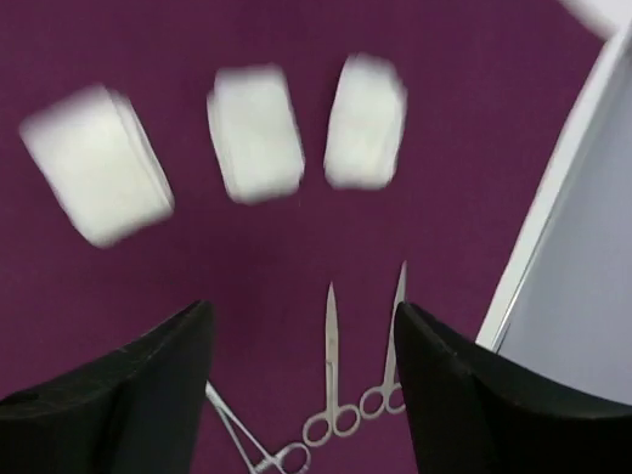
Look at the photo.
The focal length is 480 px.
Of the surface at (216, 40) and the surface at (473, 336), the one farther from the camera is the surface at (473, 336).
The surface at (202, 252) has a depth from the camera of 29.6 centimetres.
Of the surface at (302, 139) and the surface at (485, 378), the more remote from the camera is the surface at (302, 139).
The distance between the lens and the surface at (202, 223) is 29.1 centimetres.
The z-distance from the camera to the surface at (244, 20) is 27.6 centimetres.
In the real scene, the surface at (302, 139) and the surface at (202, 252) are separated by 9.6 centimetres, point to point.
